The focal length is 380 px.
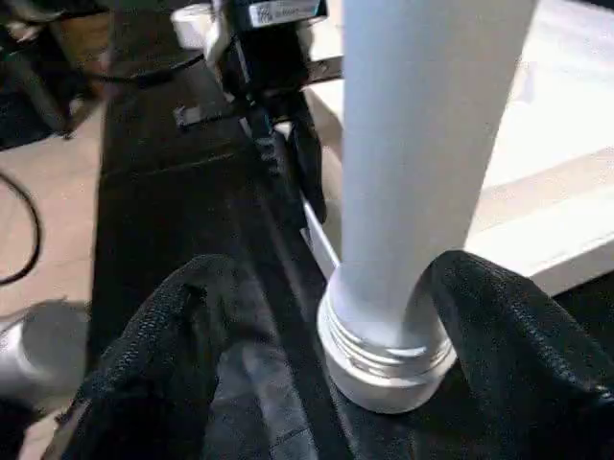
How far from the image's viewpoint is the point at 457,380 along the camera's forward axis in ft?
0.55

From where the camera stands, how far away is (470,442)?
15.0 centimetres

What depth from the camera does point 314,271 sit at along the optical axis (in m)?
0.22

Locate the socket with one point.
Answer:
(384, 370)
